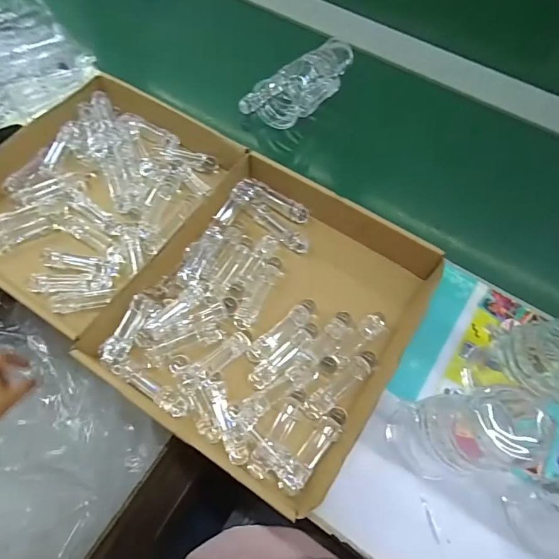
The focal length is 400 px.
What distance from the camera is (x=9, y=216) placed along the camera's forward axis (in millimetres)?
514

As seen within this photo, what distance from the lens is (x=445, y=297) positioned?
488 mm

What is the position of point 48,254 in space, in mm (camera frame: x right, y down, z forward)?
(-280, -31, 489)

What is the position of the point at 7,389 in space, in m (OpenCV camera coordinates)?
(-0.281, 0.114, 0.416)

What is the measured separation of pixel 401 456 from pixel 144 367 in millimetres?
285

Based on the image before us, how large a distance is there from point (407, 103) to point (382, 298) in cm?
65.7

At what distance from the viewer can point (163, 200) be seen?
0.532 m

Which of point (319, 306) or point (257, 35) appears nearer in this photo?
point (319, 306)

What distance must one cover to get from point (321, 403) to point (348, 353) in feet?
0.210

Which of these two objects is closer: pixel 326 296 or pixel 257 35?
pixel 326 296

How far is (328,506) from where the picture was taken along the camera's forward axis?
405mm

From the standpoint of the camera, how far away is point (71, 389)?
580mm

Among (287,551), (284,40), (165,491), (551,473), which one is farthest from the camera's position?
(284,40)

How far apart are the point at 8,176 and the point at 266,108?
14.43 inches

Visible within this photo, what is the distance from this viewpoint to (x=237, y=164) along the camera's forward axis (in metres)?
0.509

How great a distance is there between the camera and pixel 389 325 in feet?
1.552

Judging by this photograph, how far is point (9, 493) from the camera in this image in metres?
0.517

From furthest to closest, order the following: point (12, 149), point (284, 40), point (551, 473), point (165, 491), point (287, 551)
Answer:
point (284, 40), point (165, 491), point (12, 149), point (287, 551), point (551, 473)

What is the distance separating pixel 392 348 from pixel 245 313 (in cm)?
17.2

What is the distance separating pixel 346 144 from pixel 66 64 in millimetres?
722

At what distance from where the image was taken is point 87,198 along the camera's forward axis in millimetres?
532

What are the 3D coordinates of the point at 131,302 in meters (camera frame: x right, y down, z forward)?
(-0.162, 0.025, 0.441)
